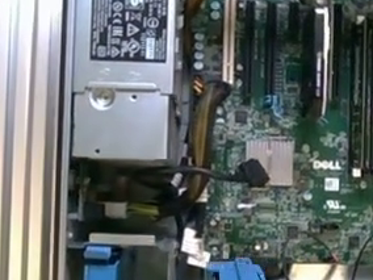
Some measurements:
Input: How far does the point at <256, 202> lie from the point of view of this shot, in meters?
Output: 0.485 m
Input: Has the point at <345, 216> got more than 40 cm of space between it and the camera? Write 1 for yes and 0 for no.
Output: 1
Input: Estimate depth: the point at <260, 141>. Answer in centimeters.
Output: 48.6 cm
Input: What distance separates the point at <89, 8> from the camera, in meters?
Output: 0.353 m
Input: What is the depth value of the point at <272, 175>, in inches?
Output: 18.8 in
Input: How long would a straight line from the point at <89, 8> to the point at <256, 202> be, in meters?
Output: 0.236 m
